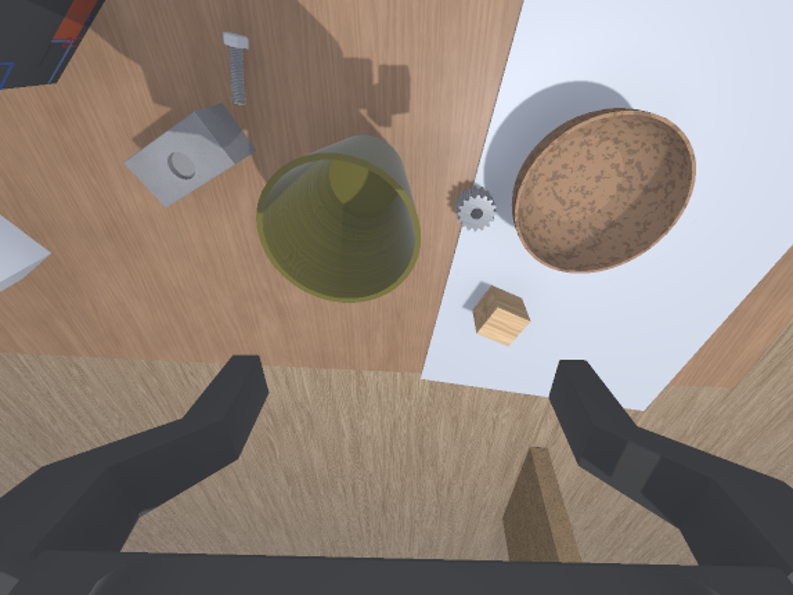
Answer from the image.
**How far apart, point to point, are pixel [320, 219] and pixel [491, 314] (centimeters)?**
14.7 centimetres.

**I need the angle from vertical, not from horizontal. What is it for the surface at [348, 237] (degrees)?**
8 degrees.

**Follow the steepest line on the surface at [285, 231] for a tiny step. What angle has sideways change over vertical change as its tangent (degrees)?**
8 degrees.

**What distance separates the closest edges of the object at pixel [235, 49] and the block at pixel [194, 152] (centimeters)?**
1.0 centimetres.

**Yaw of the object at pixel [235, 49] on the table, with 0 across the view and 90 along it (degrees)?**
79 degrees.

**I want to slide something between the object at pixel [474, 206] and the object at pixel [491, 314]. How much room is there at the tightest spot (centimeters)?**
6.1 centimetres.

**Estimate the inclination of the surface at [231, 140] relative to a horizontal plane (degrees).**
90 degrees.

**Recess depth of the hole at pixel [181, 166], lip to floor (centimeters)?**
0.5 centimetres.

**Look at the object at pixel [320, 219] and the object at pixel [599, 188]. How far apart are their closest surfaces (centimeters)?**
6.1 centimetres.

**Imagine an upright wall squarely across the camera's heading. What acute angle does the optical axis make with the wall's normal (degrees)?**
53 degrees.

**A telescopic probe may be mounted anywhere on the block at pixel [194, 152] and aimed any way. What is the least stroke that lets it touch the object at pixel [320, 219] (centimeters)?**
4.4 centimetres.

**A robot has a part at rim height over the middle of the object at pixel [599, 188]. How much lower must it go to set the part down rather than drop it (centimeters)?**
3.9 centimetres.

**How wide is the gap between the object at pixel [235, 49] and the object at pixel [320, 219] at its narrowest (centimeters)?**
5.7 centimetres.

